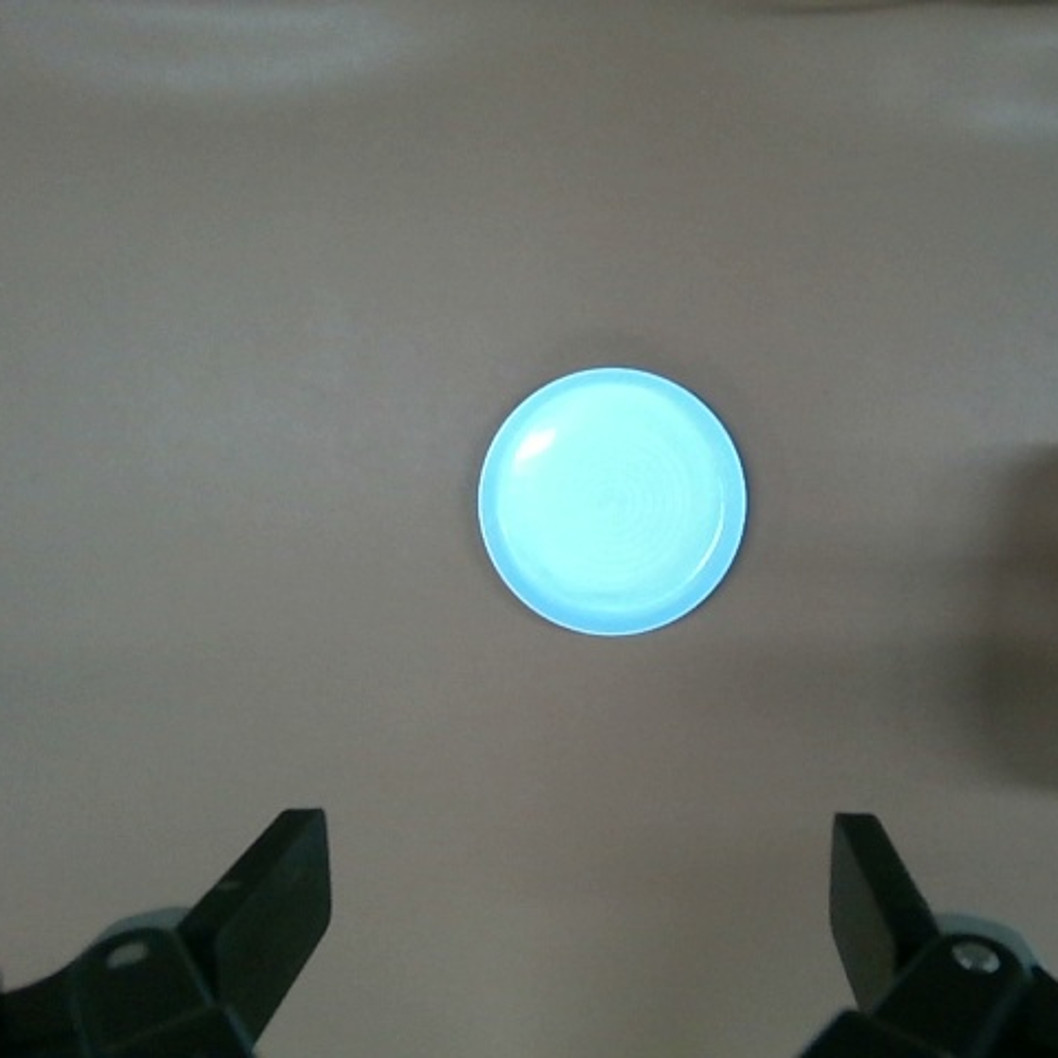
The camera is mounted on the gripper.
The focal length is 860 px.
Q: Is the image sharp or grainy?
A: Somewhat soft and grainy
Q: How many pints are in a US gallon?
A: 8 pints
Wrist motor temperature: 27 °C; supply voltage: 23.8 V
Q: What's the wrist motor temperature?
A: 27 °C
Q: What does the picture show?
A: A round, light blue plate lies on a plain grey-brown surface, with two dark gripper fingers at the bottom.
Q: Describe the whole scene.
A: A shiny light blue plate sits near the middle of a plain grey-brown surface. Two black gripper fingers reach in from the bottom corners, spread apart. A soft dark shadow falls on the right side.
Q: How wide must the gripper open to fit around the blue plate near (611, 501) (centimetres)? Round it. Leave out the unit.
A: 19
